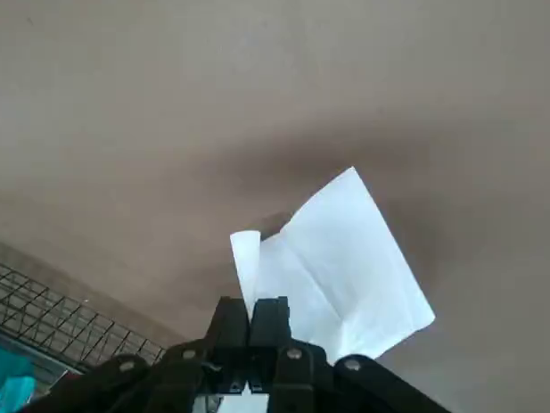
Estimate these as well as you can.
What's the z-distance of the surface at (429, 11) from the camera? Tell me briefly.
Estimated at 173 mm.
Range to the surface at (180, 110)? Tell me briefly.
203 mm.
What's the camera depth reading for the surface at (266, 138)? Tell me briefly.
Approximately 203 mm.
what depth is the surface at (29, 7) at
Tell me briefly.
That's 194 mm.
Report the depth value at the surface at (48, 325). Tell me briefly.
The depth is 269 mm.
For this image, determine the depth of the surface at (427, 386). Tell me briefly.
247 mm.
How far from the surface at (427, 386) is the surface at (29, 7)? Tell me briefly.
I'd say 352 mm.
